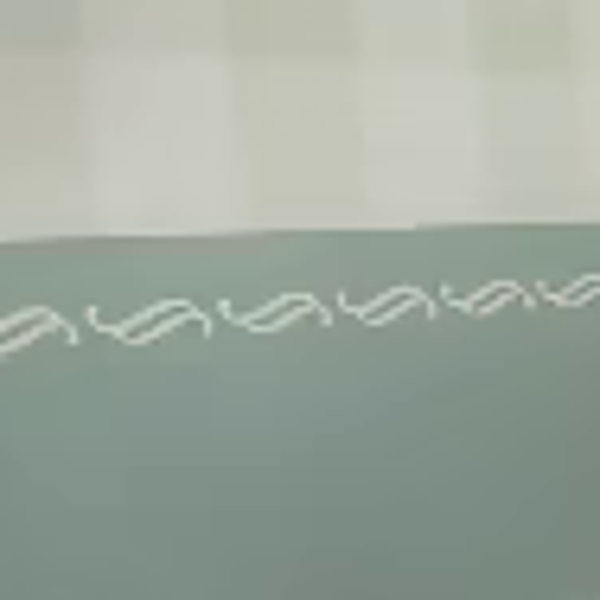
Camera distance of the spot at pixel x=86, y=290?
325mm.
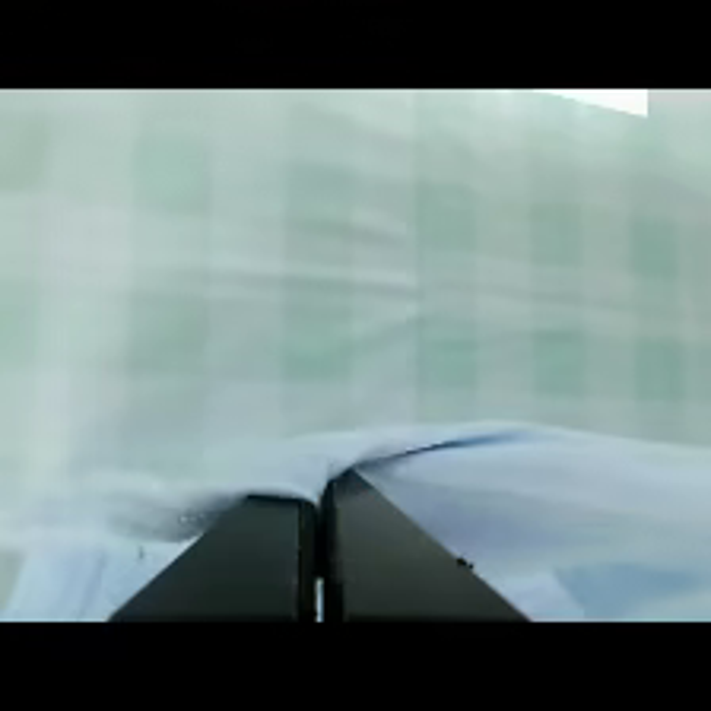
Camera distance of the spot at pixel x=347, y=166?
394mm.
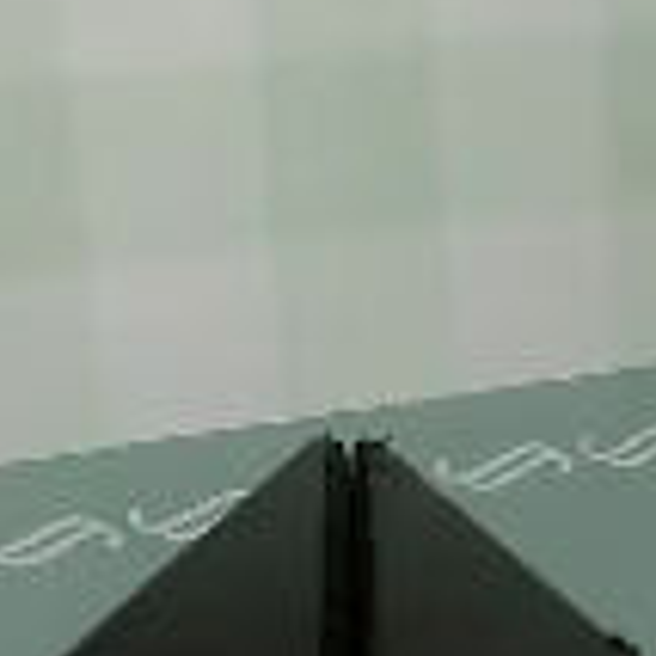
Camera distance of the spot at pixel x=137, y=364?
313mm.
